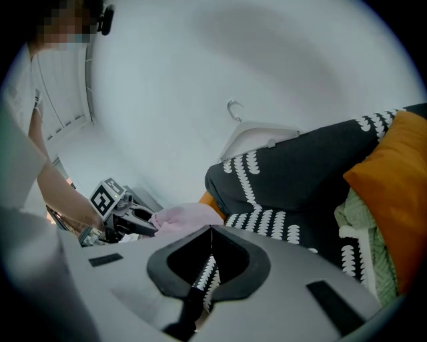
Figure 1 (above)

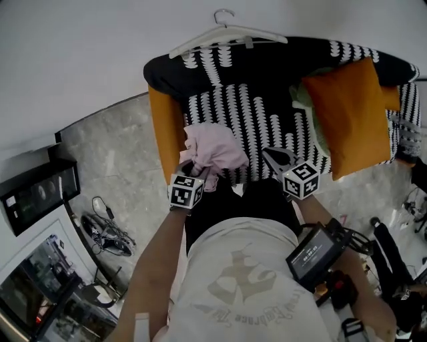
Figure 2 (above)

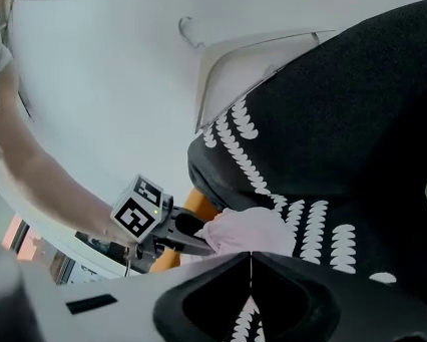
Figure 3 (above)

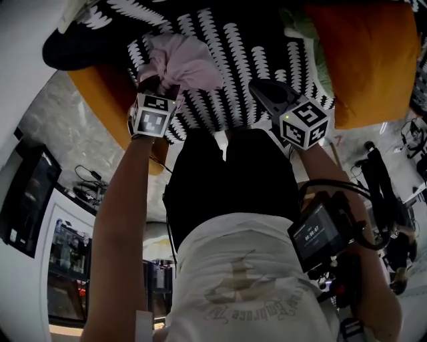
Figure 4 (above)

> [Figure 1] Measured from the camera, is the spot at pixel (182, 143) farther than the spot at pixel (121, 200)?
yes
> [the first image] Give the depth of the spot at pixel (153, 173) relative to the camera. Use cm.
116
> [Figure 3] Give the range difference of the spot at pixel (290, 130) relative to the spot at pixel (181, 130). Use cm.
-28
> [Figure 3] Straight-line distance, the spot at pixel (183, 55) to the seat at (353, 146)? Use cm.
42
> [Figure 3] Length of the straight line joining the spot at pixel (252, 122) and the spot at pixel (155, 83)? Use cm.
33
